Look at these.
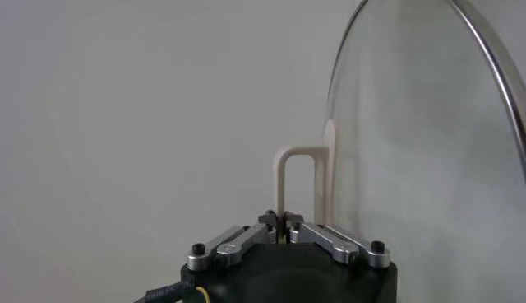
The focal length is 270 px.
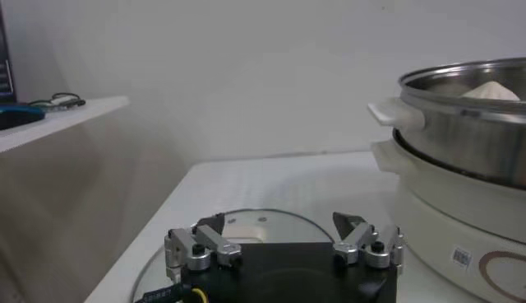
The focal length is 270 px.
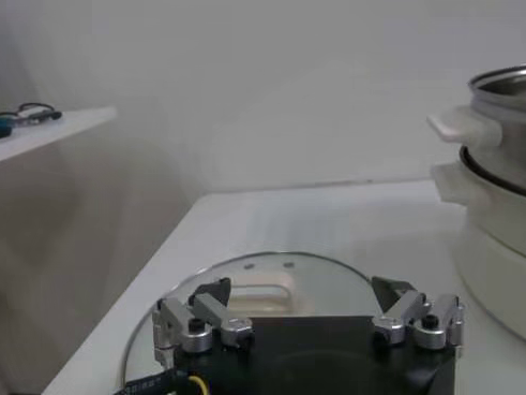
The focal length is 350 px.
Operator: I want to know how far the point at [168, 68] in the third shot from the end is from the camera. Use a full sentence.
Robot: The camera sees the point at [168, 68] in the third shot from the end at a depth of 571 mm.
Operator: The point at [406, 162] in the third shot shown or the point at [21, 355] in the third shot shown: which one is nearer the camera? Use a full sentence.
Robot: Of the point at [406, 162] in the third shot shown and the point at [21, 355] in the third shot shown, the lower depth value goes to the point at [406, 162] in the third shot shown.
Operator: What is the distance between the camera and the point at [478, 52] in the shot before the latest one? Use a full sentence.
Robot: Along the camera's viewing axis, the point at [478, 52] in the shot before the latest one is 580 mm out.
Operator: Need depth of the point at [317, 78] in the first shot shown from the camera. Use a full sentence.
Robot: The camera is separated from the point at [317, 78] in the first shot shown by 565 mm.
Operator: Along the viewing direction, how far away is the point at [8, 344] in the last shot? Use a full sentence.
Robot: Looking through the camera, the point at [8, 344] in the last shot is about 1117 mm away.
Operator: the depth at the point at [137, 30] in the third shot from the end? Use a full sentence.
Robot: From the lens, the point at [137, 30] in the third shot from the end is about 558 mm away.
